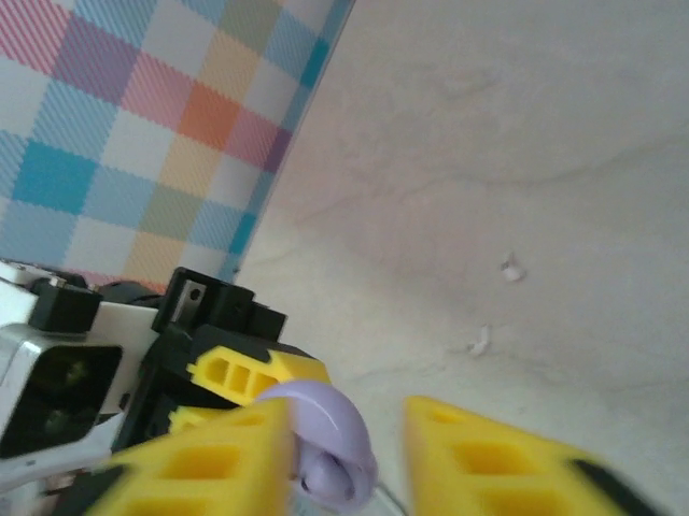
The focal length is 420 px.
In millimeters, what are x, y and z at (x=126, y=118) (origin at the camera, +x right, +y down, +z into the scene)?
(-316, -209, 624)

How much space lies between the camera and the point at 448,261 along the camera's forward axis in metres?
0.475

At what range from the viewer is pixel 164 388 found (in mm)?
193

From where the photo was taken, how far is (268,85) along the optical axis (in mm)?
741

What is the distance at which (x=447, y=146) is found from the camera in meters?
0.508

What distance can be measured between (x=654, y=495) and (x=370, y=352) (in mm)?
293

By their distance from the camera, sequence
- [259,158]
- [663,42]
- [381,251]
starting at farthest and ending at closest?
1. [259,158]
2. [381,251]
3. [663,42]

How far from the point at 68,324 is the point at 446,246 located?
39.4 cm

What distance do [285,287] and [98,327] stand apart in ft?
1.564

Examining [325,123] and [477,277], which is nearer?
[477,277]

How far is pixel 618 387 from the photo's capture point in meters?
0.344

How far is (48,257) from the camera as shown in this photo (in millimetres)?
631

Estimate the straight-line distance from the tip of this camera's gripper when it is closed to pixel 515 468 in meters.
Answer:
0.037

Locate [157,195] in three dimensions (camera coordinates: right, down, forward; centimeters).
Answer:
(-30.0, -10.6, 69.6)

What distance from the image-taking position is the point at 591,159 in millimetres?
395

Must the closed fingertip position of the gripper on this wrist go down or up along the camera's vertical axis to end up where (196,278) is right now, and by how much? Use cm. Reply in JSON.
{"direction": "up", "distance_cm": 2.5}

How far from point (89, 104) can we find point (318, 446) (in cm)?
62.9

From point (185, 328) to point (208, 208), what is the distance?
1.948 feet

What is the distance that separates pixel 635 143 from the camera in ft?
1.221

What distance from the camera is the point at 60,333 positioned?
157mm

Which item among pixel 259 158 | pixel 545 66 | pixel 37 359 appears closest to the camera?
pixel 37 359

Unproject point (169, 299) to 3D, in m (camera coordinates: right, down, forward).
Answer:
(-0.083, 0.020, 0.207)

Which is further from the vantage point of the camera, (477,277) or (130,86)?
(130,86)

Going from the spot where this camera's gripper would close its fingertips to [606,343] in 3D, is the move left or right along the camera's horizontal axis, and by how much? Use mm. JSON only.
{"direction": "right", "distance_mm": 225}

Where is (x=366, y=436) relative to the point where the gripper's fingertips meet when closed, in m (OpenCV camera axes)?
(0.007, 0.023, 0.045)

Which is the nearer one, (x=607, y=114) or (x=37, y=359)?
(x=37, y=359)

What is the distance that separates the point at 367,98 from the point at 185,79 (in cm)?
28.6
